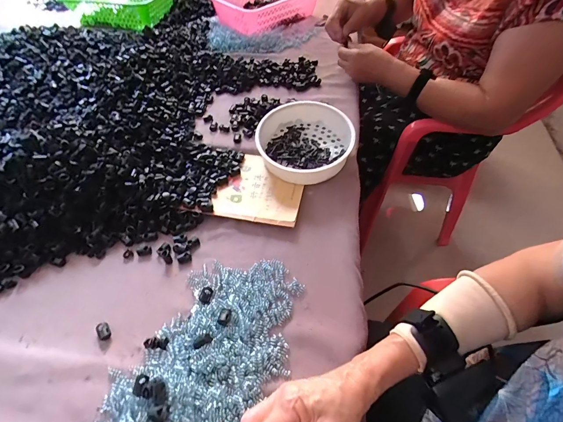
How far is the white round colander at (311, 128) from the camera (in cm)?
53.1
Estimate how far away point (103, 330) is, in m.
0.37
